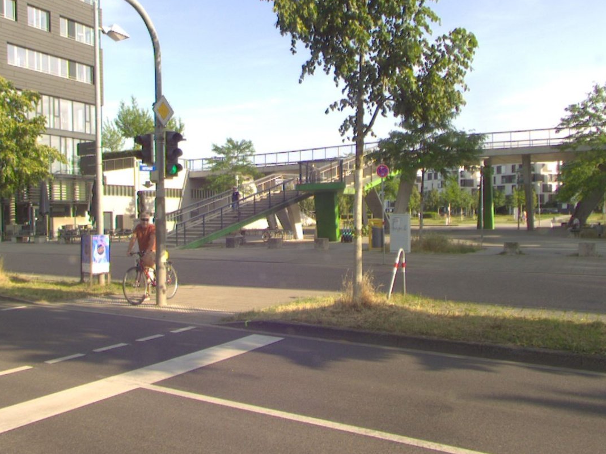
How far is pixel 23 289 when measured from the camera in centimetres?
1154

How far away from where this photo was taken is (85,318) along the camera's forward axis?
875 cm

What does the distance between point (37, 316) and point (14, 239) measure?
29.9 meters

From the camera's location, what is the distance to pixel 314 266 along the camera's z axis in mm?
18703

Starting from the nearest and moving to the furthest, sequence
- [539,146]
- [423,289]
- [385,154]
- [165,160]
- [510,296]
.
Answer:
1. [165,160]
2. [510,296]
3. [423,289]
4. [385,154]
5. [539,146]

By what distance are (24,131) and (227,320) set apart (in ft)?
25.6

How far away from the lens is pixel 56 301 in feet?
34.5

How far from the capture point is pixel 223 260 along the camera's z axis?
2127cm

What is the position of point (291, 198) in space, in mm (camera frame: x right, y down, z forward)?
(-731, -1641, 33724)

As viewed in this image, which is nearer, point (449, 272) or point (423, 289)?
point (423, 289)

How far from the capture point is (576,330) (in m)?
7.61

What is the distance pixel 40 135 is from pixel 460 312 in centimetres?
1048

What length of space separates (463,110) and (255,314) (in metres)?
4.65

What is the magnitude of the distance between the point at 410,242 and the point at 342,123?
14187 millimetres

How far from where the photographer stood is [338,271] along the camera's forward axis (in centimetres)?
1731

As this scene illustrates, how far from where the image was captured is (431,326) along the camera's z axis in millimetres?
7675

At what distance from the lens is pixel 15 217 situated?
41.9m

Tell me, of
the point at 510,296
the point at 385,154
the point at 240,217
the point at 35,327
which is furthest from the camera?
the point at 240,217

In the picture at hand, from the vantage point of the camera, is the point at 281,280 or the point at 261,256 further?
the point at 261,256

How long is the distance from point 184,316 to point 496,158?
1606 inches

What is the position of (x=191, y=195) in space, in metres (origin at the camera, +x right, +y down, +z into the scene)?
(-12.60, -3.43, 61.96)

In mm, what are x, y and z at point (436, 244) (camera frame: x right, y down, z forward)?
(5461, 677, 23698)

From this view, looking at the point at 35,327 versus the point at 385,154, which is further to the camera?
the point at 385,154
